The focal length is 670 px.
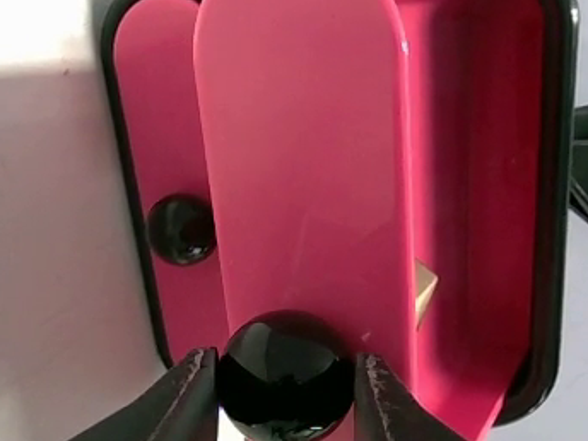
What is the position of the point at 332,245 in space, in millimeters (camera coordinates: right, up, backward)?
(8, -6, -144)

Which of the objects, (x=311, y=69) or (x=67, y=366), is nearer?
(x=311, y=69)

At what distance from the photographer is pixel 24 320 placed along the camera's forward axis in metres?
0.238

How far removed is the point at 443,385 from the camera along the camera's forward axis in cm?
28.4

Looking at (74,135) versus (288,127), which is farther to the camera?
(74,135)

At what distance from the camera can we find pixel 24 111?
0.242 metres

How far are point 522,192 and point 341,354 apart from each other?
0.475 feet

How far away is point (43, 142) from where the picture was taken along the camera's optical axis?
25.2 centimetres

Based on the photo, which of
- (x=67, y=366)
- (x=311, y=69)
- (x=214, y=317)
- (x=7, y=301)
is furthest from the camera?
(x=214, y=317)

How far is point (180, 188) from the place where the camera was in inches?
10.73

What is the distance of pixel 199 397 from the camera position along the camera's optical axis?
0.388 ft

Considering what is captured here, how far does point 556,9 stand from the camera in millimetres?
222

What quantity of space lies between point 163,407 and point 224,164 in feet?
0.201

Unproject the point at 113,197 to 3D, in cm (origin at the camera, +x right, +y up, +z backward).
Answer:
(-7.8, 0.9, -29.5)

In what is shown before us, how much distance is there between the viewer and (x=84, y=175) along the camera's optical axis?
276mm

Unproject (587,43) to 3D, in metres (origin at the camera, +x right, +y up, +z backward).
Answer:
(0.283, 0.170, -0.659)

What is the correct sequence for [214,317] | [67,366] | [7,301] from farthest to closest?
[214,317], [67,366], [7,301]

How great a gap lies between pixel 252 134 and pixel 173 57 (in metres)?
0.126

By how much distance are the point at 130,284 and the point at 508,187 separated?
0.557 ft

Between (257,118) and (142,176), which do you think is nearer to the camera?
(257,118)

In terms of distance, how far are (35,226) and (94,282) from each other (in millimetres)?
43

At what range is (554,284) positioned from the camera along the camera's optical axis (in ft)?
0.816

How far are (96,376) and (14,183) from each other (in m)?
0.090
